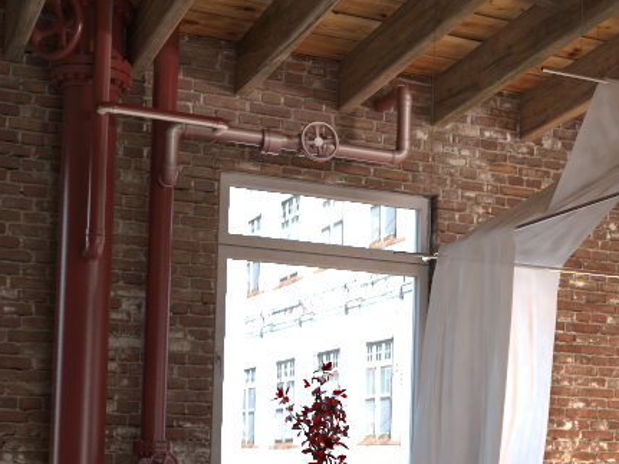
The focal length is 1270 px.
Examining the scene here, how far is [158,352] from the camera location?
6574mm

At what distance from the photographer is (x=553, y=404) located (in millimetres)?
7562

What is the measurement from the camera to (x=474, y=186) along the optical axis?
761cm

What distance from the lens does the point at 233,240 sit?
23.4 ft

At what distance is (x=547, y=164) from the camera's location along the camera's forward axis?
781 cm

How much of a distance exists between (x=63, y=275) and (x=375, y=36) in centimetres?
202

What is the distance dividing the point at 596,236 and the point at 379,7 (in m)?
2.17

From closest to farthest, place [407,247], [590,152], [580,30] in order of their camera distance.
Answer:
[590,152]
[580,30]
[407,247]

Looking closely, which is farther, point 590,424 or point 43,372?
point 590,424

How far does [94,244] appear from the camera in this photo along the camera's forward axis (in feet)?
20.8

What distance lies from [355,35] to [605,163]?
2073mm

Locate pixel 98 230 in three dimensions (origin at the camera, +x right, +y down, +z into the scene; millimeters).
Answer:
(-990, 7, 6349)

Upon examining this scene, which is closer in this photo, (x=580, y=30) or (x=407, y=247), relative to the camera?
(x=580, y=30)

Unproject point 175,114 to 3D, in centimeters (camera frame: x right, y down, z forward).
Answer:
(-63, -56, 648)

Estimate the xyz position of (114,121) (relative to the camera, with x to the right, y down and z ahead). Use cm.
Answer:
(-95, -53, 668)

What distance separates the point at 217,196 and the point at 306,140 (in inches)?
24.4

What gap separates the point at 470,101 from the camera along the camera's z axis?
23.4 ft

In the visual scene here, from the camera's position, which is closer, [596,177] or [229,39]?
[596,177]

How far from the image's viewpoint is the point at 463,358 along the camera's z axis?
18.2 ft

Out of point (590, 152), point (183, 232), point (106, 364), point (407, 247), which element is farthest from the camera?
point (407, 247)

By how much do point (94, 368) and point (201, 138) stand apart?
1433 mm

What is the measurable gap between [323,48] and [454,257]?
191 centimetres

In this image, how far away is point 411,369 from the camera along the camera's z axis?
7387mm
